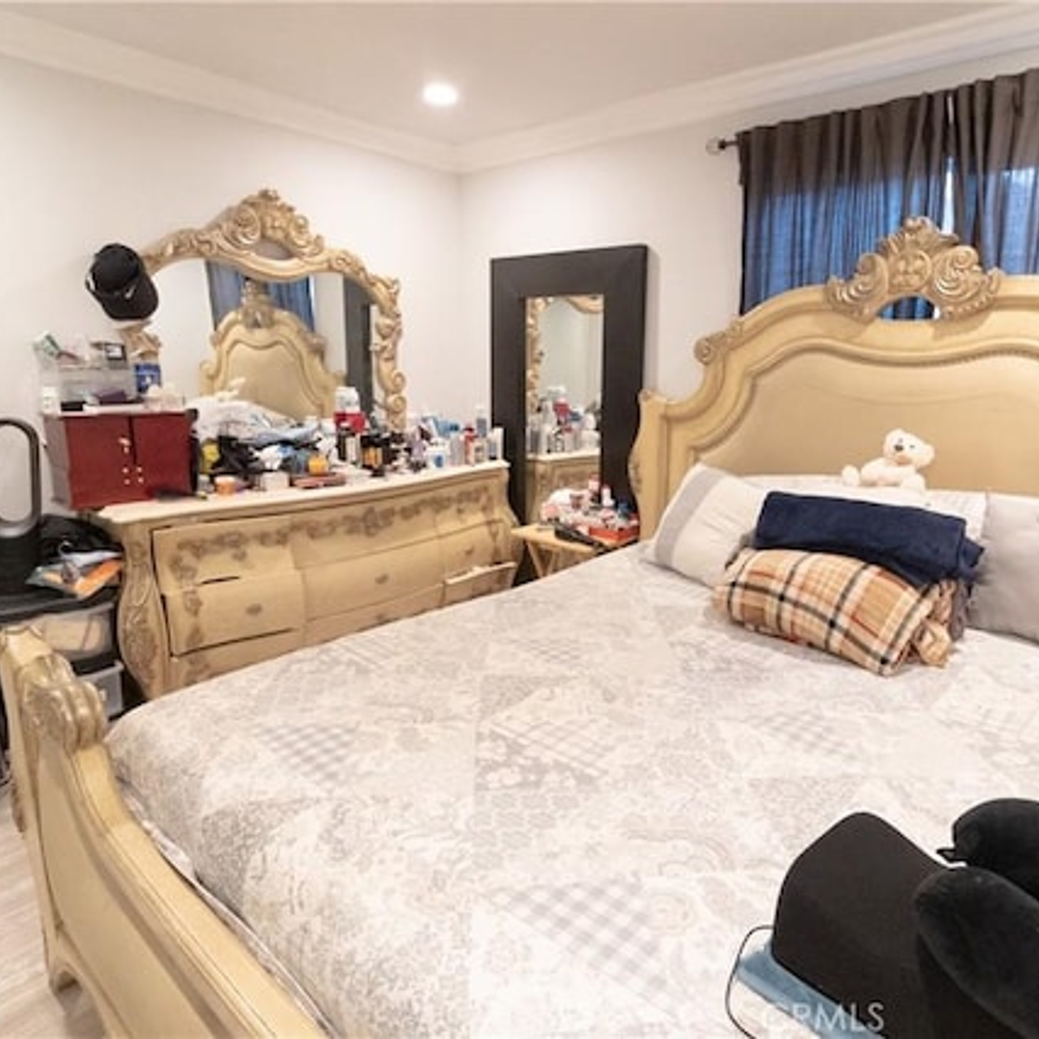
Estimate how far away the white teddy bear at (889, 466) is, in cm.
217.4
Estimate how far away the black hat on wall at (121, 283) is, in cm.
249.9
